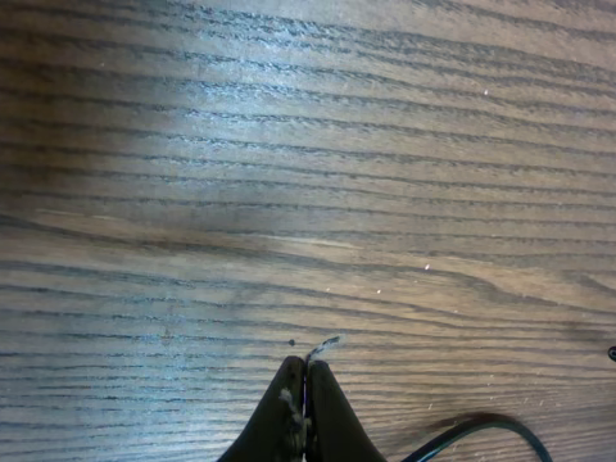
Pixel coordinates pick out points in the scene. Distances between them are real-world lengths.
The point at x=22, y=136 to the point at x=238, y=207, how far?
5.0 centimeters.

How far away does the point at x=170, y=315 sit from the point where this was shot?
11.3 centimeters.

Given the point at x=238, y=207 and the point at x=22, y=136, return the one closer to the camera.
The point at x=22, y=136.

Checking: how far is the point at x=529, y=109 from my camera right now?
13.6 centimeters.

